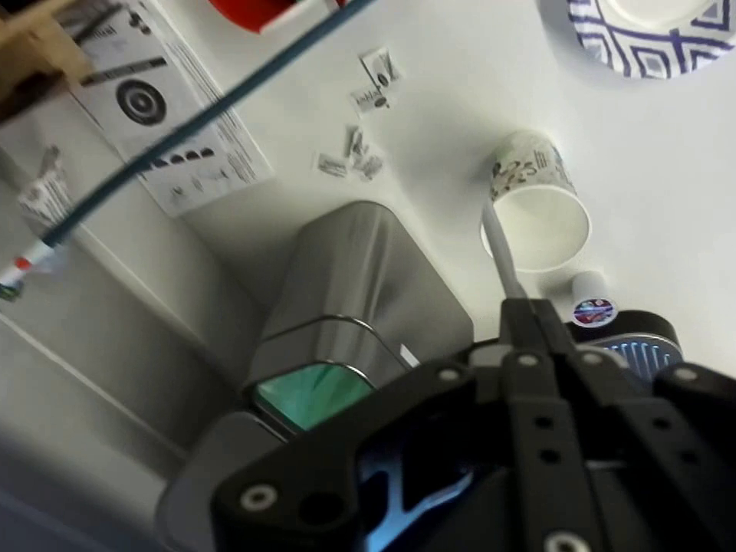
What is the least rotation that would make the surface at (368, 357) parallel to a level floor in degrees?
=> 86
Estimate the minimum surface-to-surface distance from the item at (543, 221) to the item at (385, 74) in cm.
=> 9.9
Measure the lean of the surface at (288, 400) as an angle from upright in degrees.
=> 14
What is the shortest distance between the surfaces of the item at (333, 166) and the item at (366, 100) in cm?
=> 5.3
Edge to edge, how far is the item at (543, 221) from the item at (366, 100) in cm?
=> 9.9
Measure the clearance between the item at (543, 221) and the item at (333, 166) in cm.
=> 14.6
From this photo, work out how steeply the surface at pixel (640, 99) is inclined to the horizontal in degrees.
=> 0
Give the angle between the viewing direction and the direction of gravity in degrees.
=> 43
